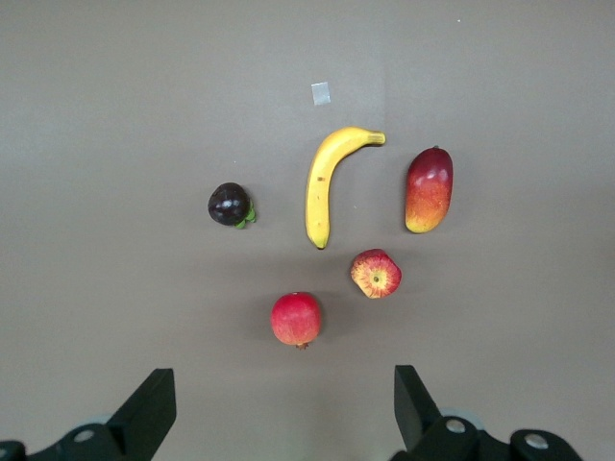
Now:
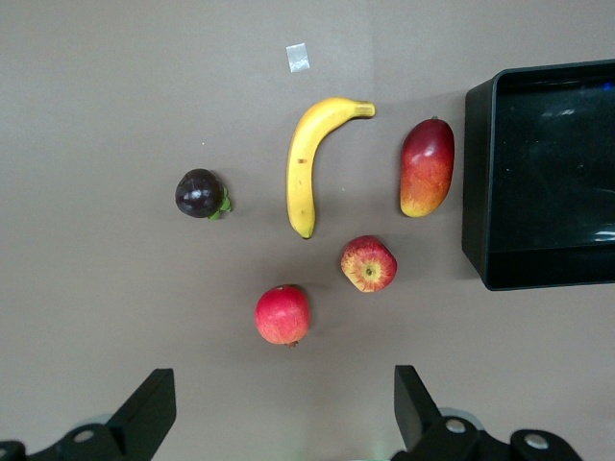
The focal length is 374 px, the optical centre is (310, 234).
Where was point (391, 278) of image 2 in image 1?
[396, 285]
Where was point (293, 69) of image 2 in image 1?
[316, 103]
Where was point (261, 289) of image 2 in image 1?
[278, 294]
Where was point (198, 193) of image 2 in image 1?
[229, 202]
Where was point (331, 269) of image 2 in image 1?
[341, 277]
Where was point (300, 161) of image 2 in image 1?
[319, 179]
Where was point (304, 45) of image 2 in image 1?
[326, 83]
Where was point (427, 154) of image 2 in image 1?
[429, 176]
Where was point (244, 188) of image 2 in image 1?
[268, 202]
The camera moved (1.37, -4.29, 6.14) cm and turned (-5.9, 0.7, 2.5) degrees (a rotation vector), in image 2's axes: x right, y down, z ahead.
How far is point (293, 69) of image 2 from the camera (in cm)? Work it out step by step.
Match in image 1: (316, 103)
Lens distortion: small
Corrected for the turn = (316, 103) rotated by (5.9, -0.7, -2.5) degrees = (305, 58)
Parallax in x = 305 - 293 = 12 px
Pixels from centre = 305 - 310 = -5 px
Depth = (focal length · move right - pixels from centre · move ahead) / parallax = (374 · 1.37 - (-5) · 6.14) / 12 = (512.38 - (-30.7)) / 12 = 543.08 / 12 = 45.3 cm
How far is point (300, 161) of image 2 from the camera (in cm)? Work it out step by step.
Match in image 1: (319, 179)
Lens distortion: small
Corrected for the turn = (319, 179) rotated by (5.9, -0.7, -2.5) degrees = (311, 139)
Parallax in y = 139 - 161 = -22 px
Pixels from centre = 139 - 234 = -95 px
Depth = (focal length · move down - pixels from centre · move ahead) / parallax = (374 · (-4.29) - (-95) · 6.14) / (-22) = (-1604.46 - (-583.3)) / (-22) = -1021.16 / (-22) = 46.4 cm
